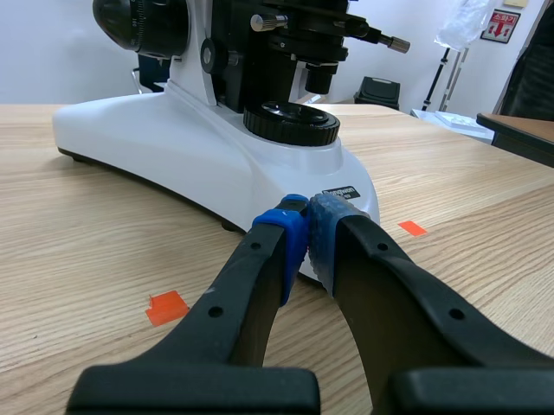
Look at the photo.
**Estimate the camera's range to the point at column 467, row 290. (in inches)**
Approx. 9.2 in.

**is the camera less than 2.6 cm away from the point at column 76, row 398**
No.

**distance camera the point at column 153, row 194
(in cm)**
Approx. 27.5 cm.

